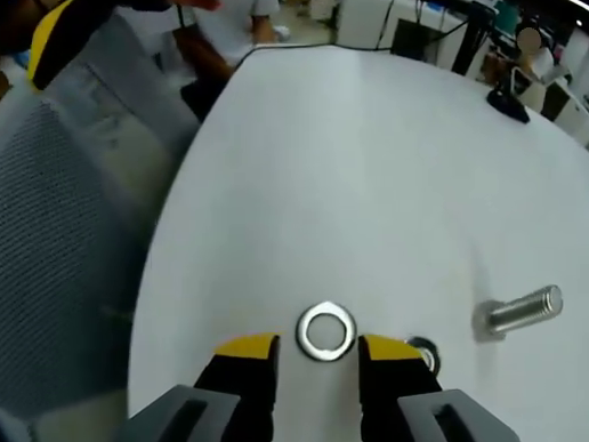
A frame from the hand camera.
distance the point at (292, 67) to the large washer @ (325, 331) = 32.1 cm
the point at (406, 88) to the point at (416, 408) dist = 34.5 cm
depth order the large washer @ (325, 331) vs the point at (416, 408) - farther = the large washer @ (325, 331)
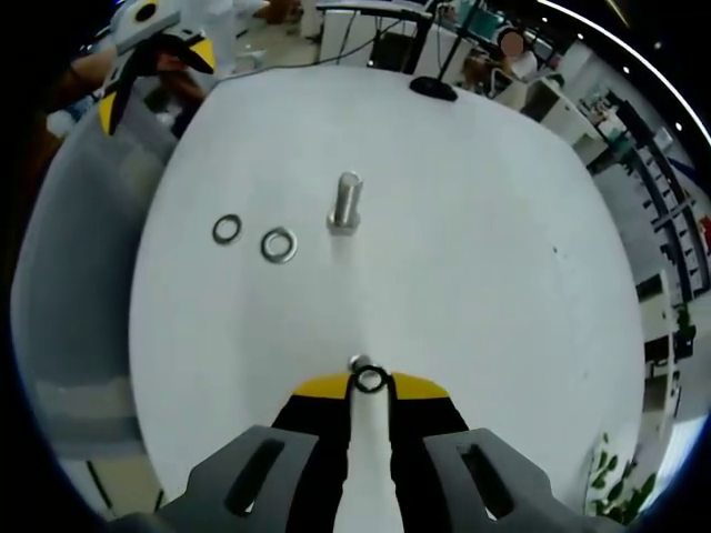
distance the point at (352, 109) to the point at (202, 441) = 47.2 cm
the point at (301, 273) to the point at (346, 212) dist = 6.8 cm
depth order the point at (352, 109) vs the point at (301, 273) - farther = the point at (352, 109)
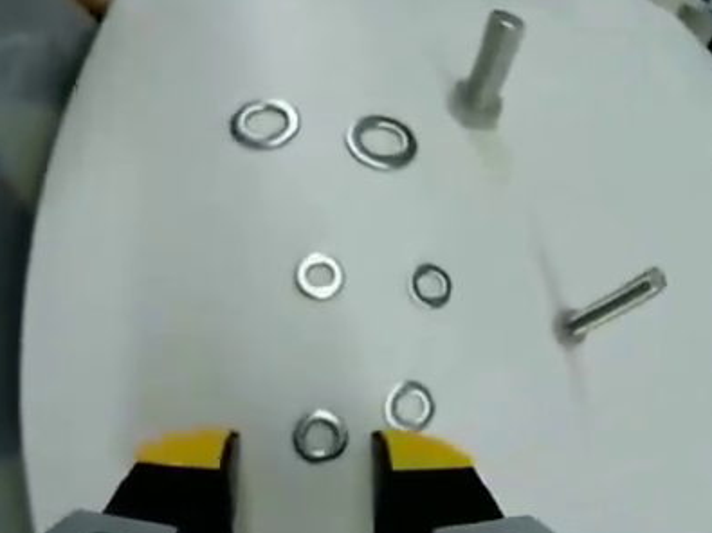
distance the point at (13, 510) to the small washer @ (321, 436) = 16.7 cm
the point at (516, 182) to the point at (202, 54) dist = 20.4 cm
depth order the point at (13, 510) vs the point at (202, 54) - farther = the point at (202, 54)
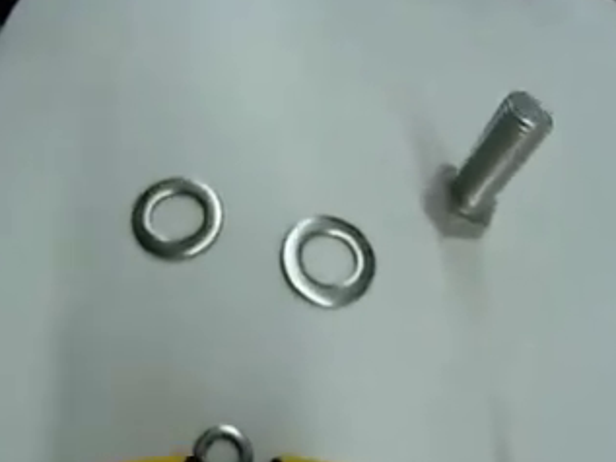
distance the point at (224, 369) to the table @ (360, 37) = 20.2 cm
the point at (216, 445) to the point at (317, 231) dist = 8.6 cm
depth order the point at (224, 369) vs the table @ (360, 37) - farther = the table @ (360, 37)
